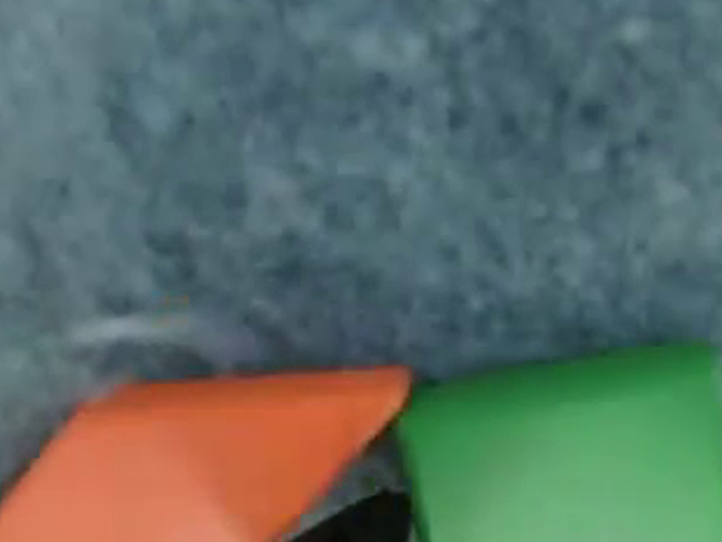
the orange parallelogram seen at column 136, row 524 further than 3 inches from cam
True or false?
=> true
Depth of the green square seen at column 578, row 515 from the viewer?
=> 4.3 inches
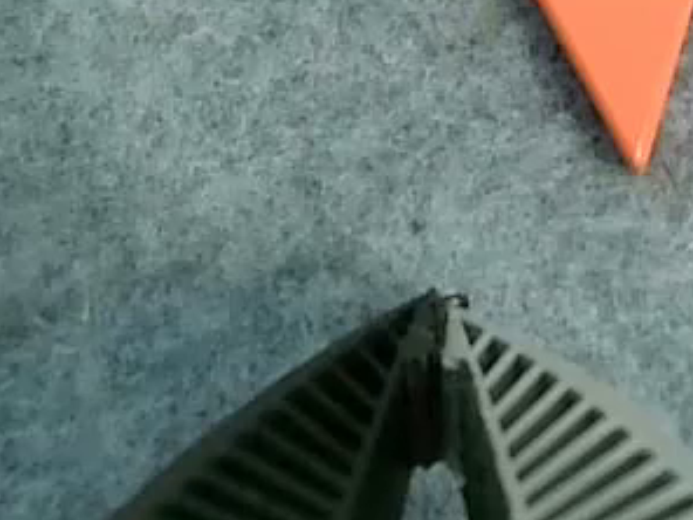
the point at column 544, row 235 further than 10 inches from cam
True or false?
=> false
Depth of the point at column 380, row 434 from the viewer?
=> 4.1 inches
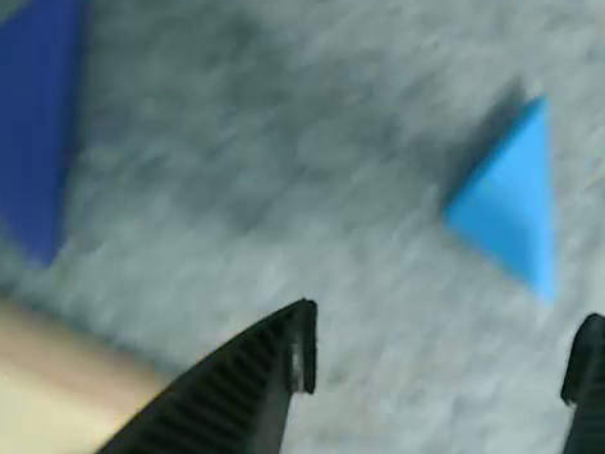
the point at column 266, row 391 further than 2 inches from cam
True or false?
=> true
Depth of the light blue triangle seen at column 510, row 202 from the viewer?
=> 5.1 inches
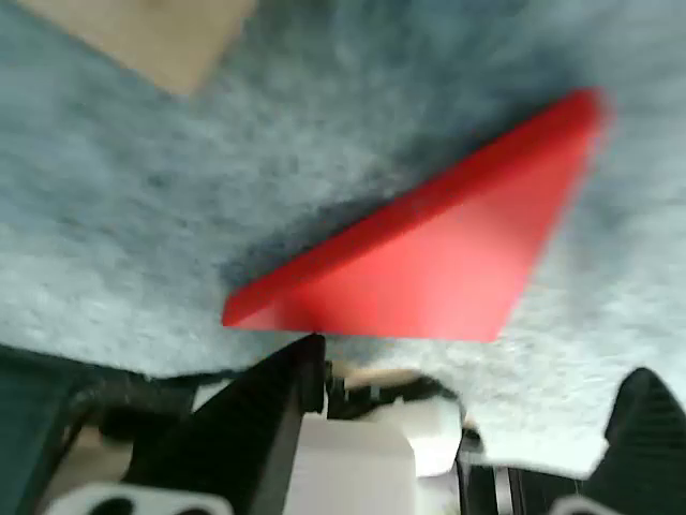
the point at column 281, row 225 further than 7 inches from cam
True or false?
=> false
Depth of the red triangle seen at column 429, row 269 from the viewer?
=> 3.7 inches
